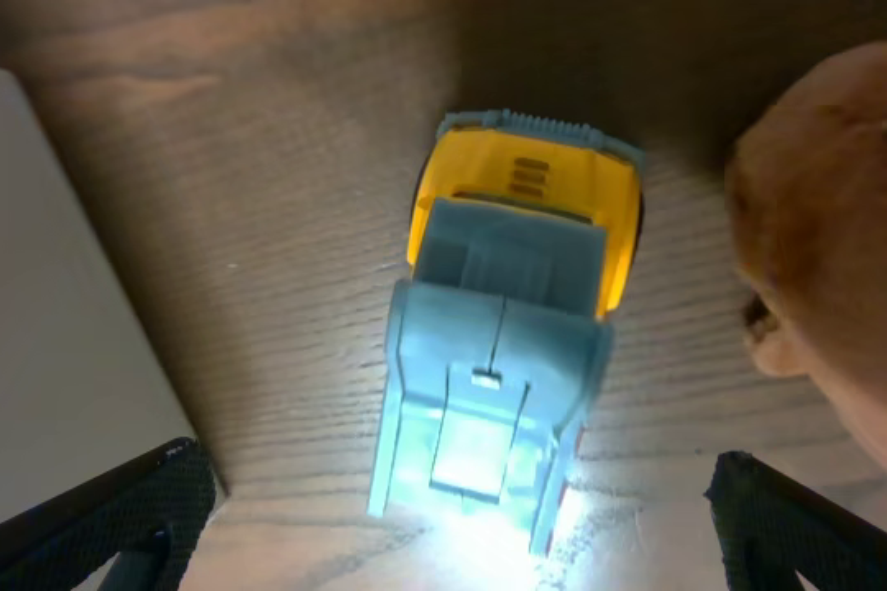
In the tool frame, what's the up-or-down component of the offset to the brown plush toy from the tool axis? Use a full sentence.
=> In end-effector coordinates, the vertical delta from the gripper's pointing axis to the brown plush toy is 50 millimetres up.
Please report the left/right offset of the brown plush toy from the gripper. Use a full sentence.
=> Seen from the wrist camera, the brown plush toy is offset from the fingertips by 79 millimetres right.
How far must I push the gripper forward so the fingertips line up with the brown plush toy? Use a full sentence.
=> The axial distance from the jaws to the brown plush toy is 33 millimetres.
